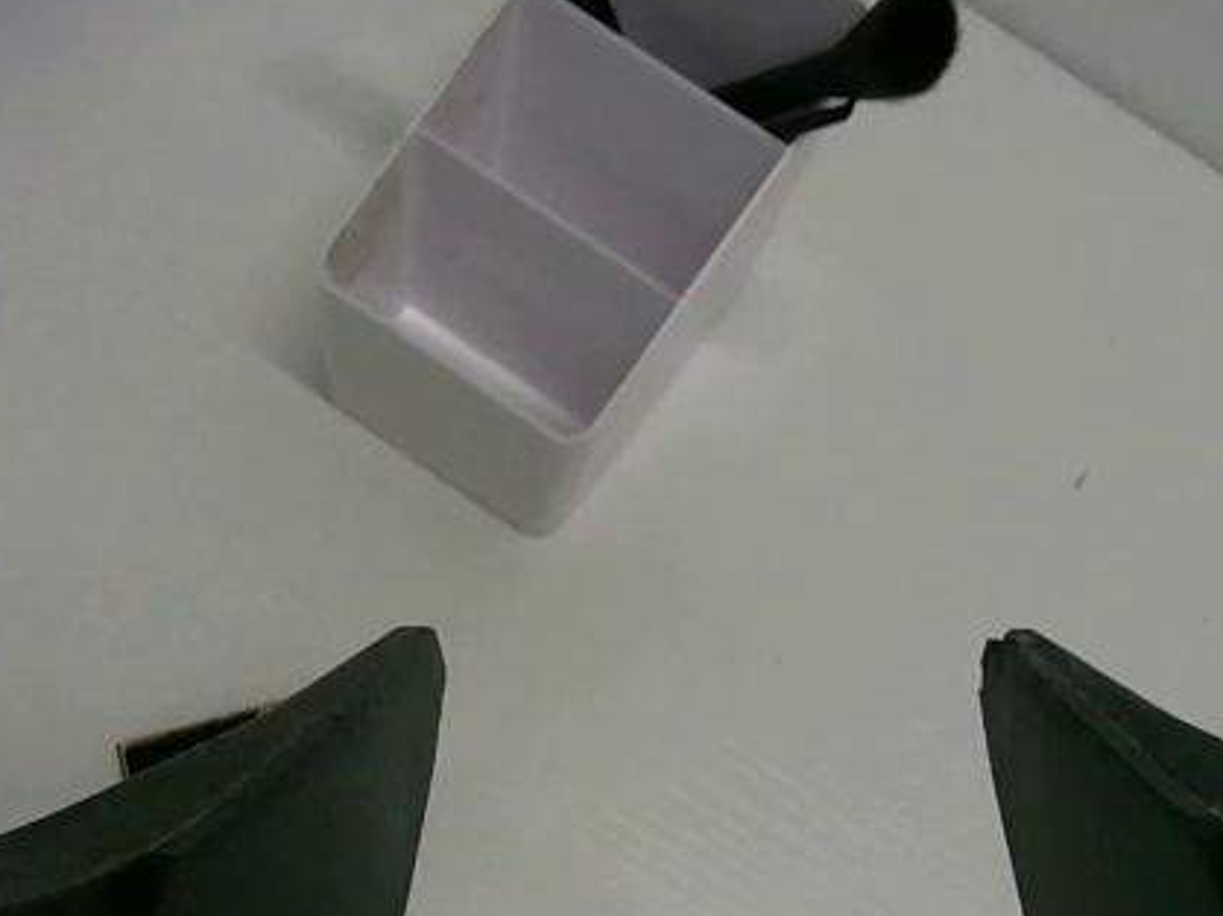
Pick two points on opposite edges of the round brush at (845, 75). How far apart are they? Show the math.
Physical size ≈ 6.5 cm
Edges: (763, 124), (957, 10)
Size in pixels = √((957 − 763)² + (124 − 10)²) = 225 px
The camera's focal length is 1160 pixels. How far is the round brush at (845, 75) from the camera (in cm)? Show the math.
Distance = focal length × physical size ÷ size in pixels = 1160 × 6.5 ÷ 225 = 33.5 cm
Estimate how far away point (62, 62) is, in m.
0.409
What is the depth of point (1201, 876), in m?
0.084
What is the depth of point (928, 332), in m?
0.466
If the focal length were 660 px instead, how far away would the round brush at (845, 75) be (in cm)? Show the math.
Distance = focal length × physical size ÷ size in pixels = 660 × 6.5 ÷ 225 = 19.1 cm
